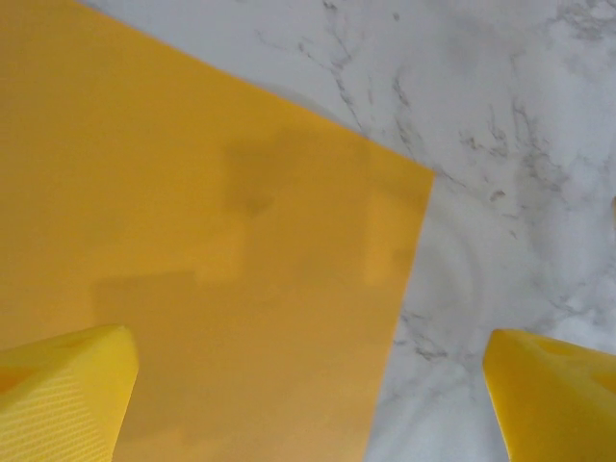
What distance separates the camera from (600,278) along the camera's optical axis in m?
0.330

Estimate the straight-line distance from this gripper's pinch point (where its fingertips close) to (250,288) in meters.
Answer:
0.071

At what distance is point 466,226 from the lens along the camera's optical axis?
0.752ft

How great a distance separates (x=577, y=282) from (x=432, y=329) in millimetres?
174

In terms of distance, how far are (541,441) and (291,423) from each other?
0.426 feet

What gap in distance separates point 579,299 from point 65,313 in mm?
367

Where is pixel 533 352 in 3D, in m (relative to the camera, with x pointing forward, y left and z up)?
(0.076, -0.046, -0.025)

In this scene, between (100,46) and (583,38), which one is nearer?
(100,46)

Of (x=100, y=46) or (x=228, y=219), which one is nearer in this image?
(x=100, y=46)

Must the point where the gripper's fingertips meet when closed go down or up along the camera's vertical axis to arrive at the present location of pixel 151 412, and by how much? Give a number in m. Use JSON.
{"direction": "down", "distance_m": 0.042}

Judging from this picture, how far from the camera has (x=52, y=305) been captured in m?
0.125

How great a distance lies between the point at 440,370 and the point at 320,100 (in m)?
0.175

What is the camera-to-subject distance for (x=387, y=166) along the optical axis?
19.3 cm

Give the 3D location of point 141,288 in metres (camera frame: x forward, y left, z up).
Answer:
(0.139, 0.061, -0.022)

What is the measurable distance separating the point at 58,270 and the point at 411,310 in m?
0.170

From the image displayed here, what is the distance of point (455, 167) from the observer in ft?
0.717

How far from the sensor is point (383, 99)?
0.186m

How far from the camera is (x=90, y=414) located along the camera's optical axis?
7.7cm

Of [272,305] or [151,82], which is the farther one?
[272,305]

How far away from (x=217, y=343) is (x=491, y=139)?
0.199 m

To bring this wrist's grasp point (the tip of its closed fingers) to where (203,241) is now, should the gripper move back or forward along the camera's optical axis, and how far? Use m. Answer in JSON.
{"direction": "forward", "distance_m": 0.054}

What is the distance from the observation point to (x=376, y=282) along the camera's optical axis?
0.197 metres

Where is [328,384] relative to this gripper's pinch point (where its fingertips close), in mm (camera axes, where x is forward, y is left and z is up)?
(93, -10, -48)

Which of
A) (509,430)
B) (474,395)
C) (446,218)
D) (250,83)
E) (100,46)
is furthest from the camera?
(474,395)

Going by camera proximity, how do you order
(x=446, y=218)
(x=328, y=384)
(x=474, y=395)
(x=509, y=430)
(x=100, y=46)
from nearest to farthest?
(x=509, y=430)
(x=100, y=46)
(x=328, y=384)
(x=446, y=218)
(x=474, y=395)

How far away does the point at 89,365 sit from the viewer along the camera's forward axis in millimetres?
76

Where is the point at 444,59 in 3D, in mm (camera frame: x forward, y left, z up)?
(205, -75, 93)
